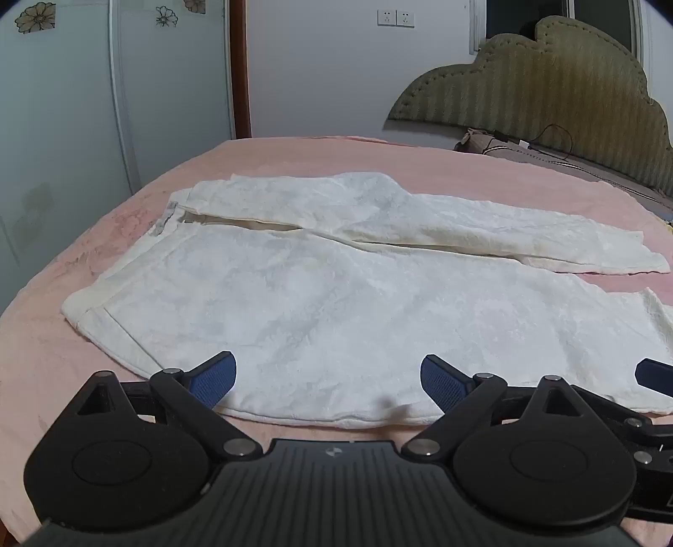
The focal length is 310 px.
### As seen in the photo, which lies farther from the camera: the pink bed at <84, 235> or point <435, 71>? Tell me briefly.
Point <435, 71>.

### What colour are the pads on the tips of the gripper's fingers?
Dark blue

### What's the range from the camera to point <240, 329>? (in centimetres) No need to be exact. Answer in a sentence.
It's roughly 23 centimetres from the lens.

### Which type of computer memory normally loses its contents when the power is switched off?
RAM normally loses its contents when the power is switched off.

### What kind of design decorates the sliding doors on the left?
The doors are decorated with flower designs.

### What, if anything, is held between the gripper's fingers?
Nothing is held between the gripper's fingers.

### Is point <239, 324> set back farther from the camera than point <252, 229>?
No

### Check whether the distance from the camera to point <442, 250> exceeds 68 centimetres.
No

